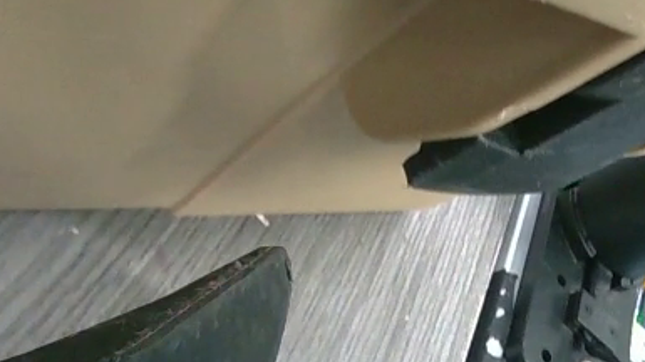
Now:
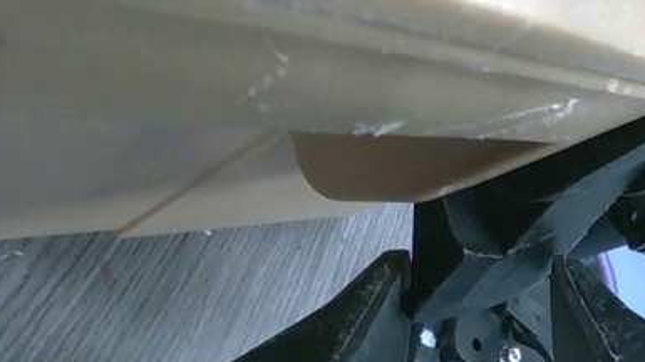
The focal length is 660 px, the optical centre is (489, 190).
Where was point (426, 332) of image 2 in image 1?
[492, 340]
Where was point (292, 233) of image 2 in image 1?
[352, 229]
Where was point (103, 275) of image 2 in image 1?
[157, 258]
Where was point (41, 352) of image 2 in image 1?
hidden
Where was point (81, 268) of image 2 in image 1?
[135, 250]
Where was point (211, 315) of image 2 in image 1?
hidden
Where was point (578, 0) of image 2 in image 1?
out of view
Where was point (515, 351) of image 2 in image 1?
out of view
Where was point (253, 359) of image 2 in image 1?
on the gripper
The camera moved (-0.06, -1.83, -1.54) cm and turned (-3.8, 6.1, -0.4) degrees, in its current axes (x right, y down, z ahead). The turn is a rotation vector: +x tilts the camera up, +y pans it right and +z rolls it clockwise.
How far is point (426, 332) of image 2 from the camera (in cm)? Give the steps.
Match in image 1: (492, 340)
Lens distortion: small
Corrected for the turn = (492, 340) rotated by (3.8, -6.1, 0.4) degrees = (421, 295)
Disparity in y = 295 - 332 = -37 px
Pixels from centre = 295 - 190 = 105 px
Depth = (focal length · move down - pixels from centre · move ahead) / disparity = (660 · (-1.83) - 105 · (-1.54)) / (-37) = (-1207.8 - (-161.7)) / (-37) = -1046.1 / (-37) = 28.3 cm
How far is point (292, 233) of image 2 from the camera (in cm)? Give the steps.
Match in image 1: (352, 229)
Lens distortion: small
Corrected for the turn = (352, 229) rotated by (3.8, -6.1, 0.4) degrees = (277, 184)
Disparity in y = 184 - 233 = -49 px
Pixels from centre = 184 - 190 = -6 px
Depth = (focal length · move down - pixels from centre · move ahead) / disparity = (660 · (-1.83) - (-6) · (-1.54)) / (-49) = (-1207.8 - 9.24) / (-49) = -1217.04 / (-49) = 24.8 cm
